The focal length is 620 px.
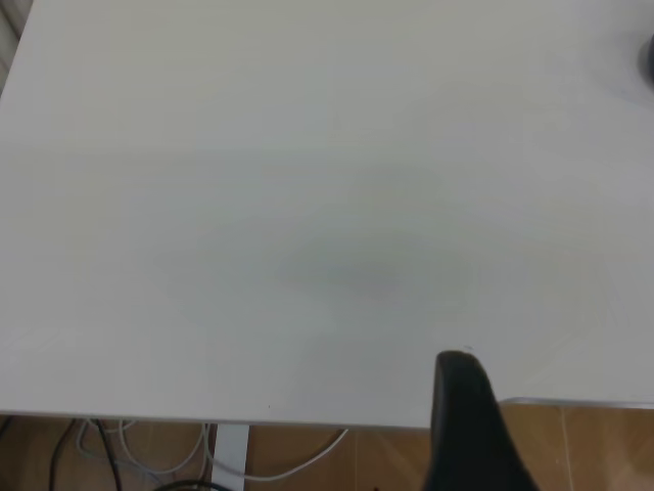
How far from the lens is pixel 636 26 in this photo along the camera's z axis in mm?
619

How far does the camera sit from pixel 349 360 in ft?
1.56

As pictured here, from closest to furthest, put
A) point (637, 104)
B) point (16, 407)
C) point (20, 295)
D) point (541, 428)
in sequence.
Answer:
point (16, 407) → point (20, 295) → point (637, 104) → point (541, 428)

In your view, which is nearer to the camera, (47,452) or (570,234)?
(570,234)

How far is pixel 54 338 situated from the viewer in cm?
48.5

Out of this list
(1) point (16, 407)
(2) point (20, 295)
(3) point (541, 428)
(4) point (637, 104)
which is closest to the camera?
(1) point (16, 407)

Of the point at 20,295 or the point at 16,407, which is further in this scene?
the point at 20,295

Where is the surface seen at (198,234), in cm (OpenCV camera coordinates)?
(-11.3, -1.5, 52.3)

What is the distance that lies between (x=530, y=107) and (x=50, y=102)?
0.44 metres

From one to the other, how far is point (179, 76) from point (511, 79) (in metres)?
0.31

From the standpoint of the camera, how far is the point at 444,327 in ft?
1.59

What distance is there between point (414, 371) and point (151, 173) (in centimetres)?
28.2

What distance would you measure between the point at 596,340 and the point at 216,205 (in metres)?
0.32

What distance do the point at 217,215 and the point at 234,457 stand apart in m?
0.76

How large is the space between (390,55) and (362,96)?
5.6 cm

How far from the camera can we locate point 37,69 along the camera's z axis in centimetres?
60.0

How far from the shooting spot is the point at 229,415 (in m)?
0.46

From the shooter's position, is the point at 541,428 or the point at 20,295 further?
the point at 541,428

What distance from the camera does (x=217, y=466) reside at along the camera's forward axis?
1.15 metres

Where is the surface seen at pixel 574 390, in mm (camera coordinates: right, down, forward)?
(177, 101, 465)

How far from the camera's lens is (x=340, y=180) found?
0.55m

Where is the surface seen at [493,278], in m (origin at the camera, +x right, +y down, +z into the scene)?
(0.128, 0.021, 0.504)

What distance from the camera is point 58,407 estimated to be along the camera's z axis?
462mm
